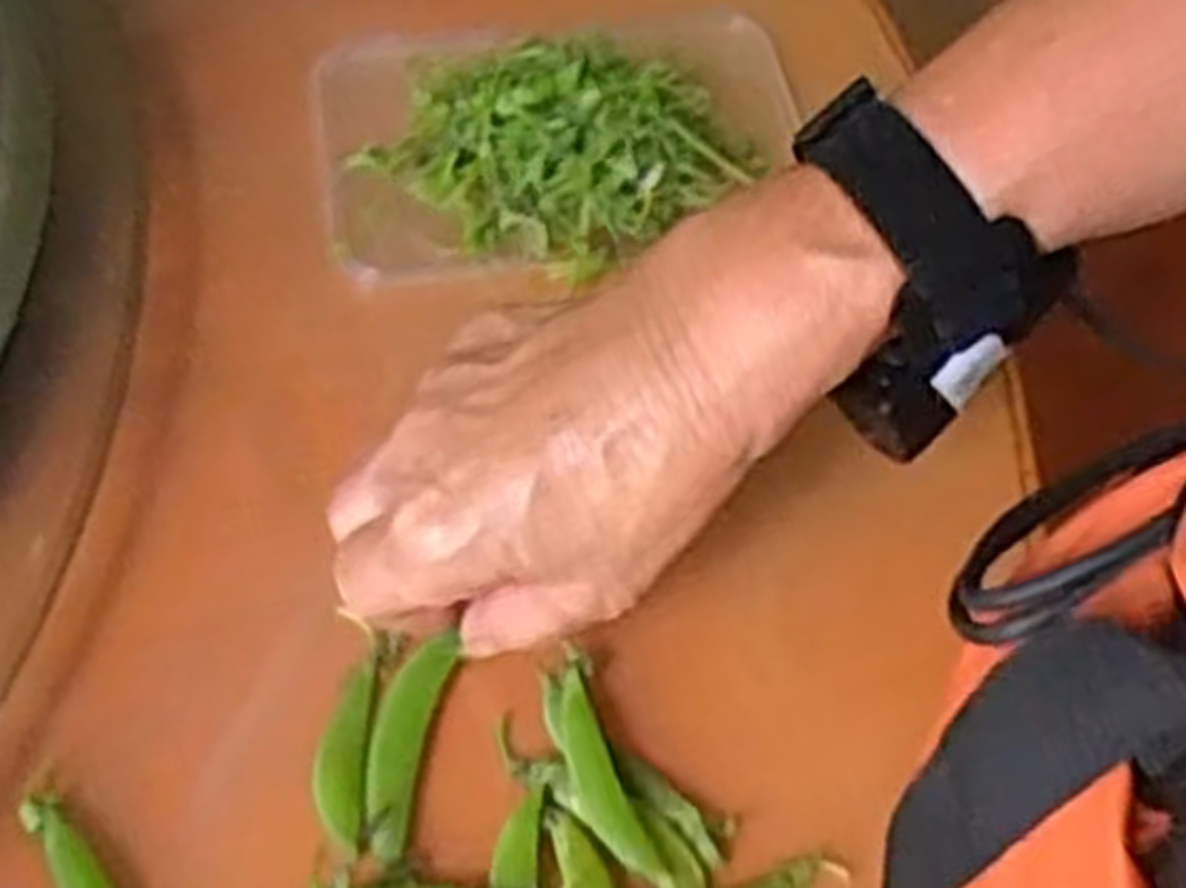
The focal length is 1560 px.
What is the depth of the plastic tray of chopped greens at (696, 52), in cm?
53.8
